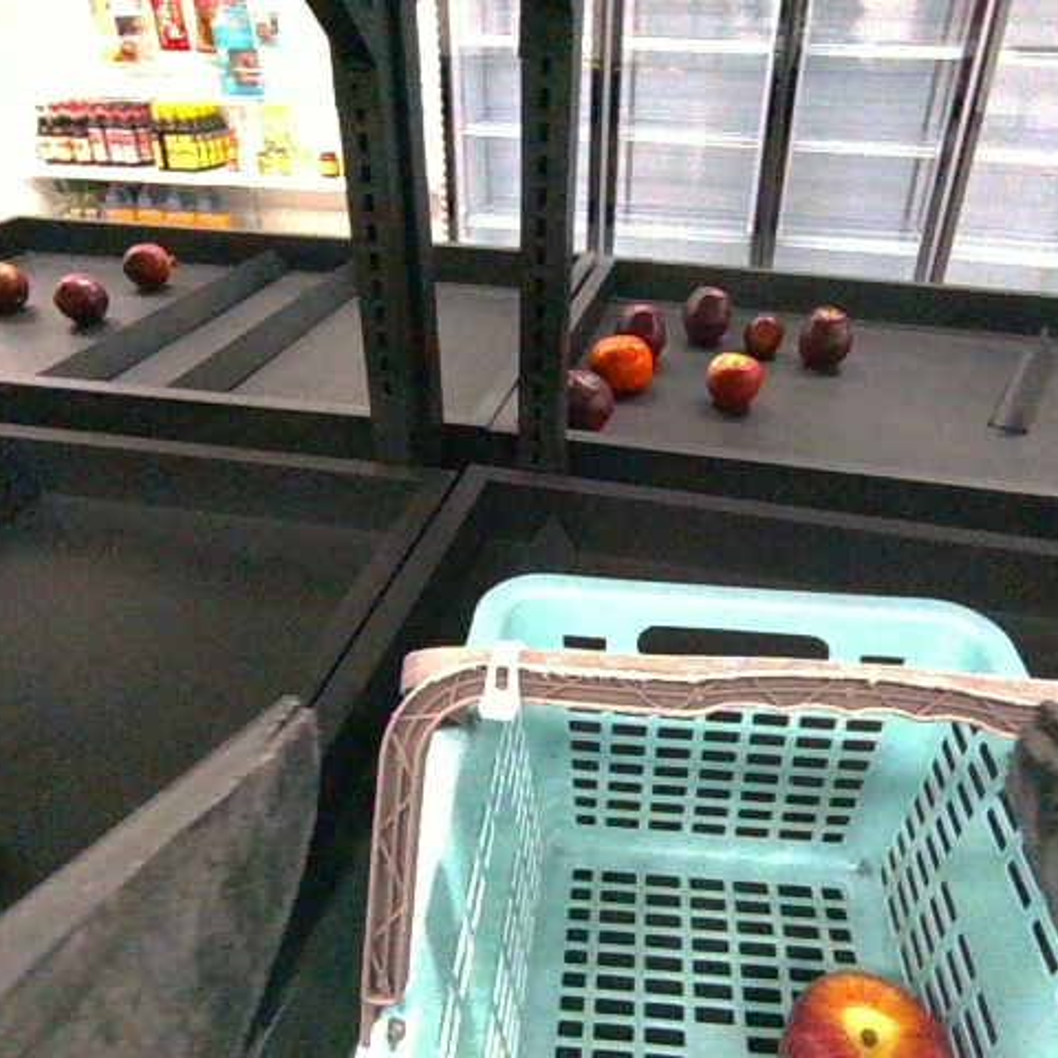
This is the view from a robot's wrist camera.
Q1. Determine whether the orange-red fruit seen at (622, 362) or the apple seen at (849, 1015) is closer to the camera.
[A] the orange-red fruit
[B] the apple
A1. [B] the apple

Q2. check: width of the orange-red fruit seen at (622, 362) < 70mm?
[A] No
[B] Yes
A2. [A] No

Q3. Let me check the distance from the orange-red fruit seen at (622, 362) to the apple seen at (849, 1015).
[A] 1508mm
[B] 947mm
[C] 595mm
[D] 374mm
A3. [B] 947mm

